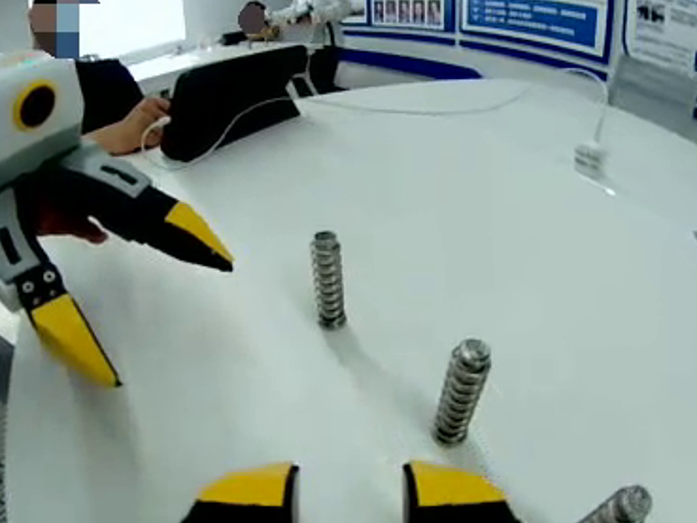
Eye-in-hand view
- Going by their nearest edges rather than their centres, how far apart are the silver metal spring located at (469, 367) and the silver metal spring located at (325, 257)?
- 8.2 centimeters
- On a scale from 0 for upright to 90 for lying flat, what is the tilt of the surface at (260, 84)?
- 25°
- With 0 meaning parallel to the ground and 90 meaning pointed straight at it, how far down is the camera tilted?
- 36°
